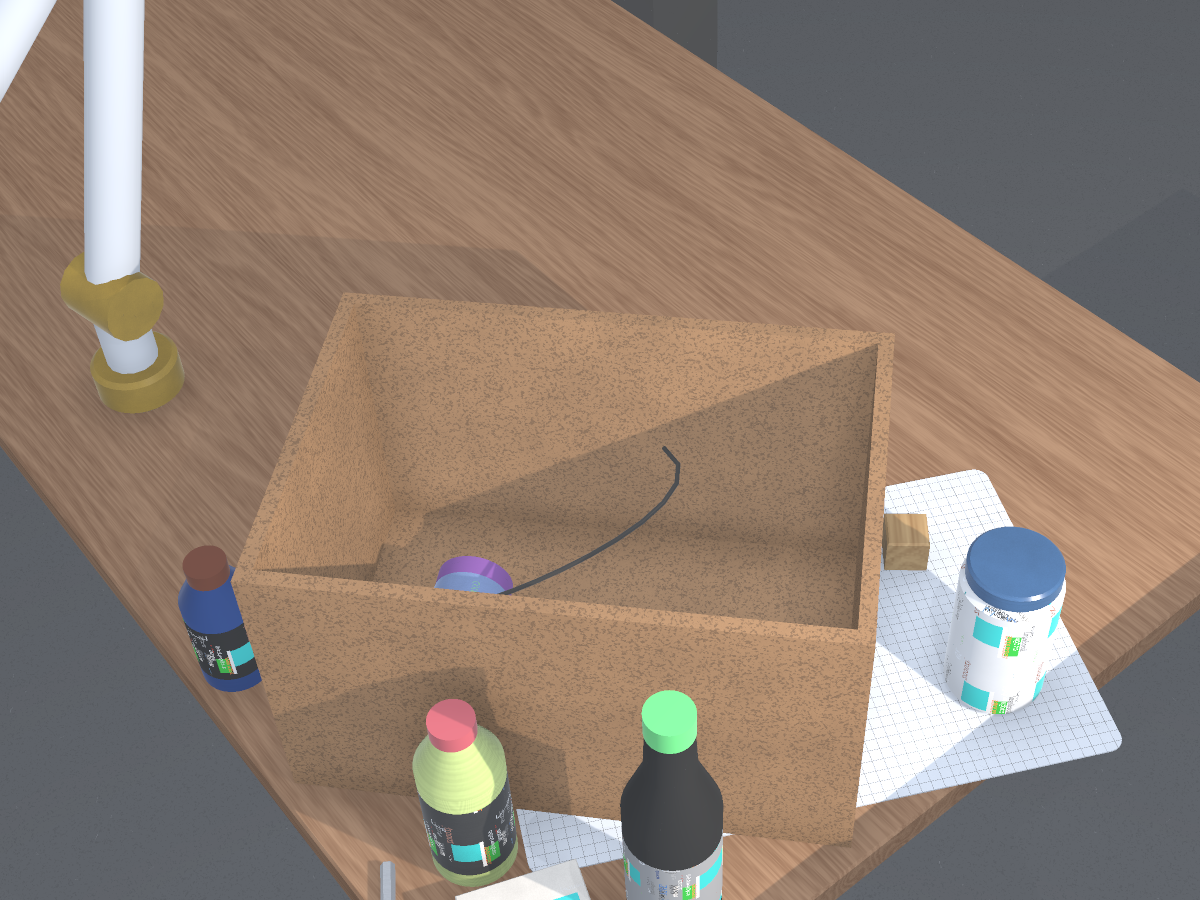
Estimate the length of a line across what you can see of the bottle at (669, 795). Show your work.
Real size ≈ 5.7 cm
Edge pixels: (622, 795), (721, 795)
Size in pixels = 721 − 622 = 99 px
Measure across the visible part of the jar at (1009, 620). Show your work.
Real size ≈ 6.7 cm
Edge pixels: (954, 607), (1055, 632)
Size in pixels = √((1055 − 954)² + (632 − 607)²) = 104 px
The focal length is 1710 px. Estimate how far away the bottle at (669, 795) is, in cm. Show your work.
Distance = focal length × real size / size in pixels = 1710 × 5.7 / 99 = 98.5 cm
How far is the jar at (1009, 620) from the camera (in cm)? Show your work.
Distance = focal length × real size / size in pixels = 1710 × 6.7 / 104 = 110.2 cm
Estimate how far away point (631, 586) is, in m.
1.280
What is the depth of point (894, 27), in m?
2.866
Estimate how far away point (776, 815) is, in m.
1.111
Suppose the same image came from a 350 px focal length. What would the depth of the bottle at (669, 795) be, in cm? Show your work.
Distance = focal length × real size / size in pixels = 350 × 5.7 / 99 = 20.2 cm
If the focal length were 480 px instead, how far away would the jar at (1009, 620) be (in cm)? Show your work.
Distance = focal length × real size / size in pixels = 480 × 6.7 / 104 = 30.9 cm
